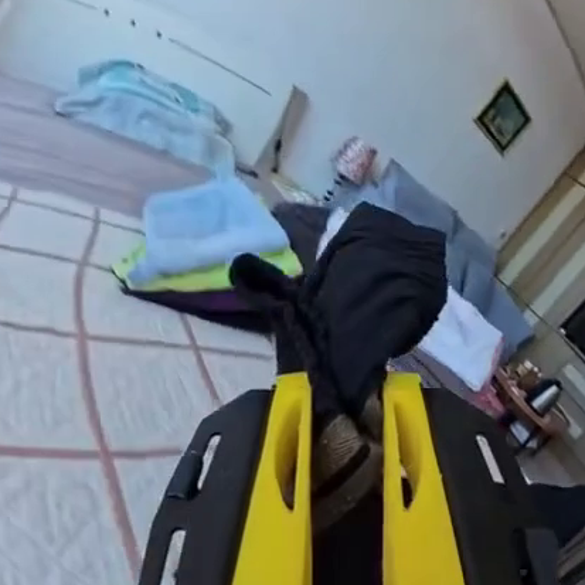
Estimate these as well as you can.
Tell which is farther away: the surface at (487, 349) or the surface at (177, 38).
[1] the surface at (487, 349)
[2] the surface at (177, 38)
2

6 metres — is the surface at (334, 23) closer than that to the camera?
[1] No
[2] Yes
2

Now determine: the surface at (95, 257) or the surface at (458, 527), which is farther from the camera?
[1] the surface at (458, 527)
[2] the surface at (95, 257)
2

